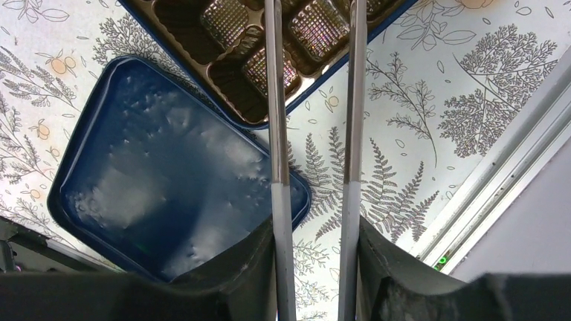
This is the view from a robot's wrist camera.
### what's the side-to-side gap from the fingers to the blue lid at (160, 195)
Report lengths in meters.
0.136m left, more or less.

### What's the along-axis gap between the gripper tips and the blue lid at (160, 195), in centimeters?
Close to 8.7cm.

